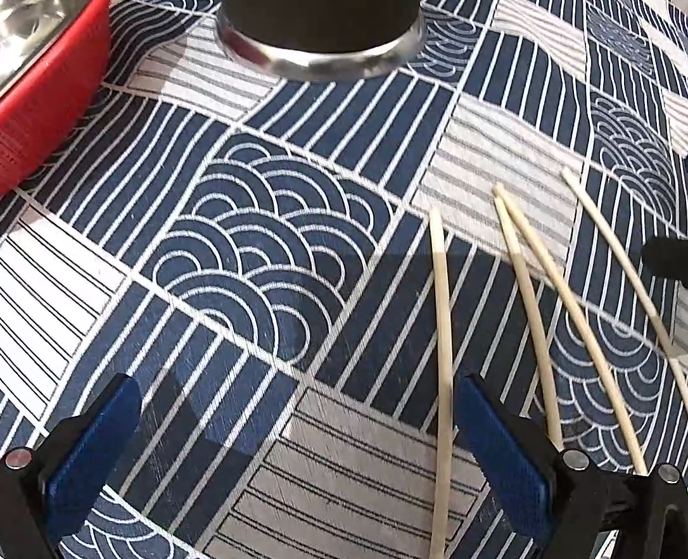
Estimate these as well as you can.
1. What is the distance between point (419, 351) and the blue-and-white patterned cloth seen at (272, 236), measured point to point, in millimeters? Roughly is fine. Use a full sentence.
The Euclidean distance from point (419, 351) to the blue-and-white patterned cloth seen at (272, 236) measures 67 mm.
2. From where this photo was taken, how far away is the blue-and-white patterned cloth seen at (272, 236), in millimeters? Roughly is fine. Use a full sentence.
As far as I can tell, the blue-and-white patterned cloth seen at (272, 236) is 140 mm from the camera.
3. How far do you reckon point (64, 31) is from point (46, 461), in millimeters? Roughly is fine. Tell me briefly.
distance from point (64, 31) to point (46, 461) is roughly 141 mm
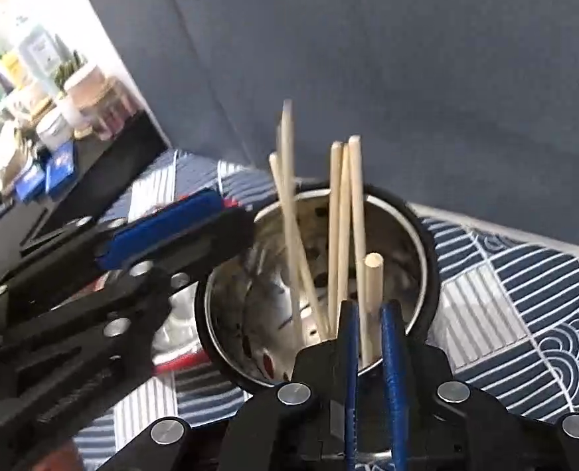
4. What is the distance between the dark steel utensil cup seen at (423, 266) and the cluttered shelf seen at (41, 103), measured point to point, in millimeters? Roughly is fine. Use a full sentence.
The Euclidean distance from the dark steel utensil cup seen at (423, 266) to the cluttered shelf seen at (41, 103) measures 732 mm.
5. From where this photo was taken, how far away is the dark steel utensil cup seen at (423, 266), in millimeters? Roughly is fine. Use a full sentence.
As far as I can tell, the dark steel utensil cup seen at (423, 266) is 156 mm from the camera.
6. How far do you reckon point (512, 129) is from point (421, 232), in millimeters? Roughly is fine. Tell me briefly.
distance from point (512, 129) to point (421, 232) is roughly 133 mm
